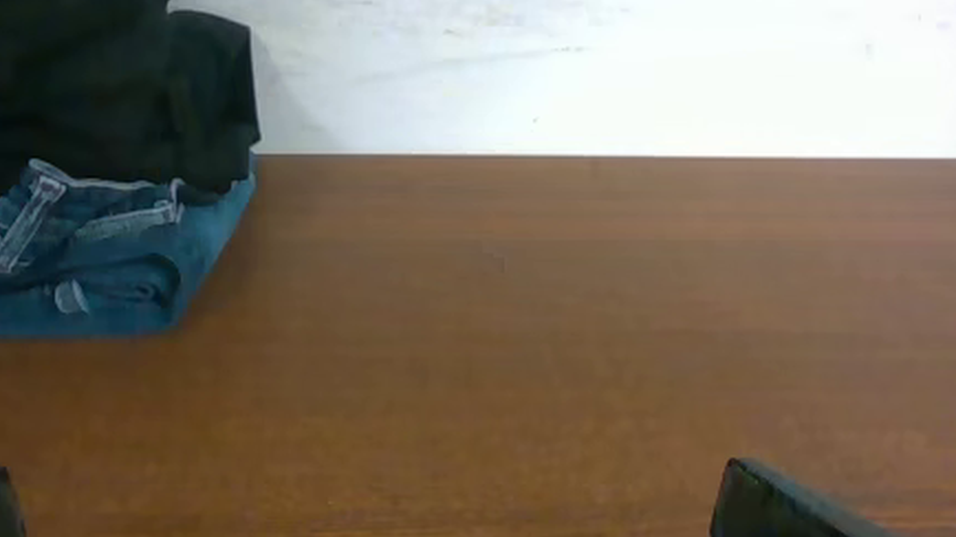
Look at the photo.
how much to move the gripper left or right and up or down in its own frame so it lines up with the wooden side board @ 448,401 Right: 3.7 centimetres, then down: 15.5 centimetres.
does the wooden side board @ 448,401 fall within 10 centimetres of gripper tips Nope.
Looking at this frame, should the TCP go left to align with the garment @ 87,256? Yep.
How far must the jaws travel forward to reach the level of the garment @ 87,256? Around 28.0 centimetres.
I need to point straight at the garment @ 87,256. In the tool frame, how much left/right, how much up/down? Left: 15.8 centimetres, then down: 10.5 centimetres.
